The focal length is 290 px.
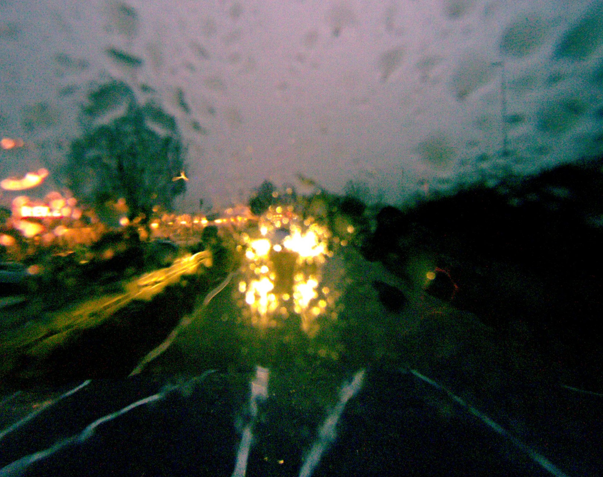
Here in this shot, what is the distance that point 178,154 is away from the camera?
10.1 meters

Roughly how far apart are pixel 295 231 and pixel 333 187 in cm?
5860

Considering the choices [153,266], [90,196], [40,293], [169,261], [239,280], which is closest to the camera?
[239,280]

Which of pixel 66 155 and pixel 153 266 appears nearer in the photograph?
pixel 66 155

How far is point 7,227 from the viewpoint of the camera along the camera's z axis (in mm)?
31680

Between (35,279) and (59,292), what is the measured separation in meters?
2.43

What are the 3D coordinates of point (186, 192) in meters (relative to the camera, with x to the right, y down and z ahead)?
(-3.94, -1.59, 9.61)

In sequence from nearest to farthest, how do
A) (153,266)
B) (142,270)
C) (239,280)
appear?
(239,280)
(142,270)
(153,266)

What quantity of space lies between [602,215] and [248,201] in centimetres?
3286

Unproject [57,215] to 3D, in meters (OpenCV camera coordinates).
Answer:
(-33.53, -3.12, 36.53)

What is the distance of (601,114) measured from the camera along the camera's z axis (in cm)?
281

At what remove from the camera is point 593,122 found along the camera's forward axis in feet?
9.49

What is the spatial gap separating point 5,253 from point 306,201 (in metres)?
40.1

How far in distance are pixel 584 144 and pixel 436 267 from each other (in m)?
6.60

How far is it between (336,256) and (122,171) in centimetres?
870

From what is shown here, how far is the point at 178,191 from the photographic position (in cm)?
963

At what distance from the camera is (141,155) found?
404 inches

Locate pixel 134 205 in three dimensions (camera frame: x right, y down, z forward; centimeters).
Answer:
(-550, -106, 905)

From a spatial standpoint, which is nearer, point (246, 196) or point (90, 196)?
point (90, 196)

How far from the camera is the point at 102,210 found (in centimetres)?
919

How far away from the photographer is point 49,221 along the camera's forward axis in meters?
36.4

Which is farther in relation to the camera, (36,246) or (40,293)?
(36,246)

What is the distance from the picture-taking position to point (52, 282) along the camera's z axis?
1557 centimetres
